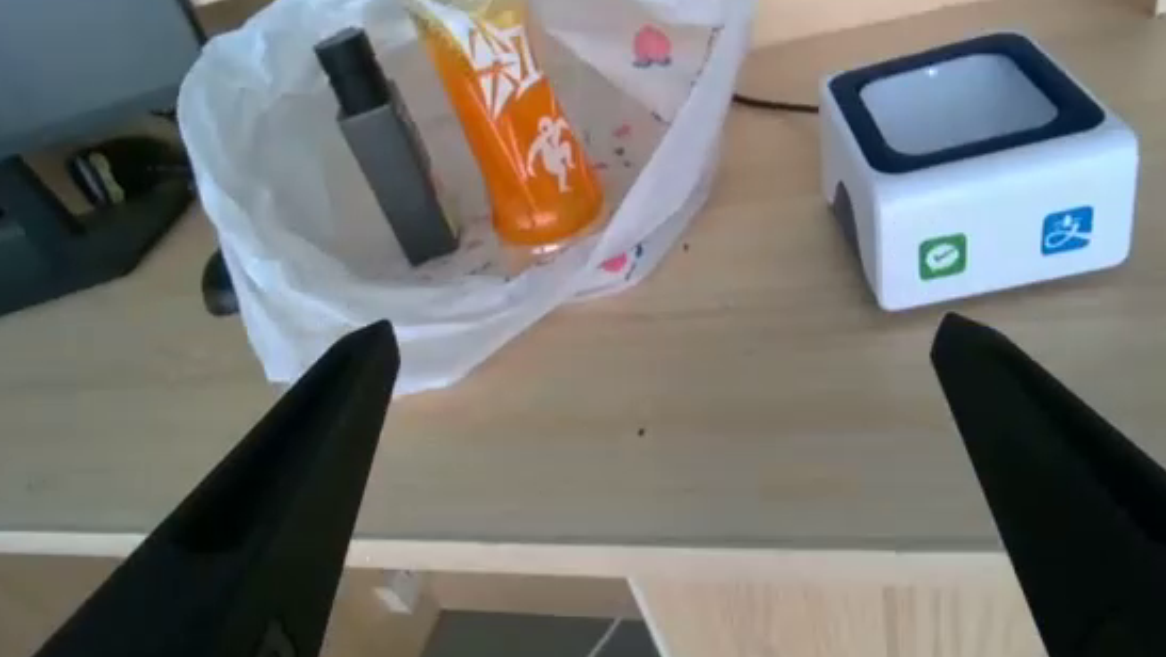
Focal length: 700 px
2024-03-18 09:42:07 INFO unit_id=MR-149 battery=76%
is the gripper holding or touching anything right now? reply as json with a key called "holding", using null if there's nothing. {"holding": null}
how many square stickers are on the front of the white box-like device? there are two square stickers on the front.
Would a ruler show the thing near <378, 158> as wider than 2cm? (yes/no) Yes.
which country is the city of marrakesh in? morocco
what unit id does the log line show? the unit id is MR-149.
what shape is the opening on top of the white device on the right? it's a rectangle with rounded corners.
